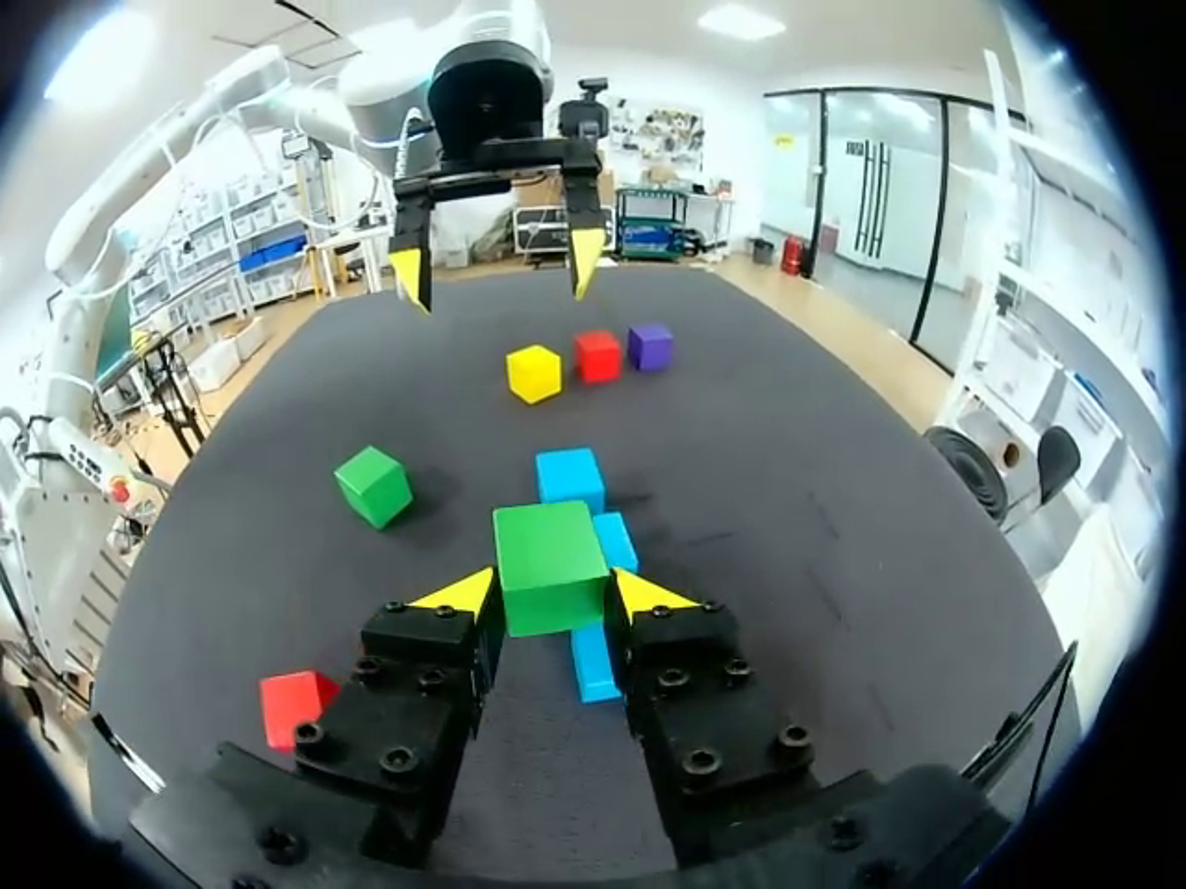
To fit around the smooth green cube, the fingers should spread 2.8cm.
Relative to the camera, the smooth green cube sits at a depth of 9.5cm.
